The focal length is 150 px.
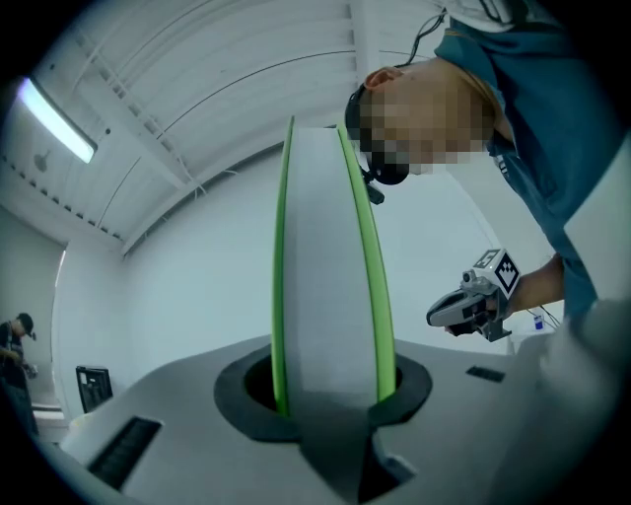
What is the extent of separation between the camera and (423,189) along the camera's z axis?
76.4 cm

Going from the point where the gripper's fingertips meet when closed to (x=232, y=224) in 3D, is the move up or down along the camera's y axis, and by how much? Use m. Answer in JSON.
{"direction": "up", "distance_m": 0.267}

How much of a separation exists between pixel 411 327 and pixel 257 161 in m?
1.666

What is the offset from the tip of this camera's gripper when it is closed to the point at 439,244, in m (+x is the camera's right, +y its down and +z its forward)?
(0.613, -0.101, 0.521)

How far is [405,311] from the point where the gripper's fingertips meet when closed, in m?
0.619

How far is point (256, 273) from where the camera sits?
804mm

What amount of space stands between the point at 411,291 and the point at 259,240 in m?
0.864

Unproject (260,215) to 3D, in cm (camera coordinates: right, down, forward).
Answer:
(-37.9, -25.8, 95.4)

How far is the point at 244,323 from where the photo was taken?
0.711m

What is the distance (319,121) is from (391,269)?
1.222 meters

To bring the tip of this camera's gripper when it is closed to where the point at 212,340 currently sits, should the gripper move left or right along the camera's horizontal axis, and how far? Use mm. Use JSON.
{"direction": "left", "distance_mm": 626}

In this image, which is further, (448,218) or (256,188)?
(256,188)

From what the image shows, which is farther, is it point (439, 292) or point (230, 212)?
point (230, 212)

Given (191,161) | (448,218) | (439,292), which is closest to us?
(439,292)

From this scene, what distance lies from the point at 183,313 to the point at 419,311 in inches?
56.06

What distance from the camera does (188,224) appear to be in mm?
1139

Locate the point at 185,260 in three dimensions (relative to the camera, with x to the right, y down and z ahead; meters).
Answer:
(-1.062, 0.060, 0.978)

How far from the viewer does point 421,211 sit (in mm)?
714

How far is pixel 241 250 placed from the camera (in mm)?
888

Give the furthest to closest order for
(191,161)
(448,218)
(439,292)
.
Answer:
(191,161), (448,218), (439,292)

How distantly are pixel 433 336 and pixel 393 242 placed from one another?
1.552 feet

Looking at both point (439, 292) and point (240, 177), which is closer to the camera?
point (439, 292)

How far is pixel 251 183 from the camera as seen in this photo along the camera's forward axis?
1106 millimetres

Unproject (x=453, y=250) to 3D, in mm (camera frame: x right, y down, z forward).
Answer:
(694, -18, 603)

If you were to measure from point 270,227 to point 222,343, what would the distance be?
29.56 inches

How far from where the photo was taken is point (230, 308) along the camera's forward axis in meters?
0.758

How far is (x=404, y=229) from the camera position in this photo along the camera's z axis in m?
0.696
